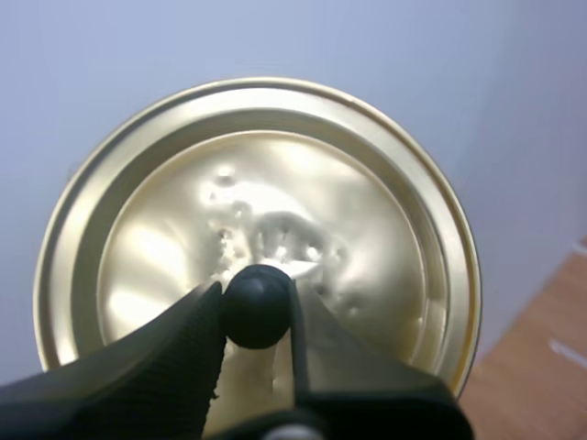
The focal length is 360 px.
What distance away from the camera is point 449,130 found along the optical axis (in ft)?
1.179

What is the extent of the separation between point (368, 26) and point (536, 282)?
0.465m

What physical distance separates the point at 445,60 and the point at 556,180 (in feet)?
0.894

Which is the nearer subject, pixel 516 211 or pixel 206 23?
pixel 206 23

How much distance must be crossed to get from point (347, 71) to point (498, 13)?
0.582ft

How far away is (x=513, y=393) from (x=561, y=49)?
1.475 ft

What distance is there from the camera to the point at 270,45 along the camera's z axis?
0.884ft

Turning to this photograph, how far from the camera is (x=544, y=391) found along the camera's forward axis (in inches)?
18.92

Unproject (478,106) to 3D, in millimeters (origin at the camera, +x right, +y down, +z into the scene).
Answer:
(185, -116, 367)

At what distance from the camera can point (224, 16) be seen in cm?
25.2

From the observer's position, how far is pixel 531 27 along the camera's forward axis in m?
0.367

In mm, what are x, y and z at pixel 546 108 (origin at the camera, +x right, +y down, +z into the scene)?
(291, -131, 418)

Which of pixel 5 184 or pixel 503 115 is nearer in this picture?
pixel 5 184

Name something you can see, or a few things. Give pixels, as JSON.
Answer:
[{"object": "golden lid", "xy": [258, 211]}]

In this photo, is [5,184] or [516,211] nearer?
[5,184]

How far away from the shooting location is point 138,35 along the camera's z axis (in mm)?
249

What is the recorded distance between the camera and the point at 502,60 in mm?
362

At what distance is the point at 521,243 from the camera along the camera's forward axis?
1.587 ft
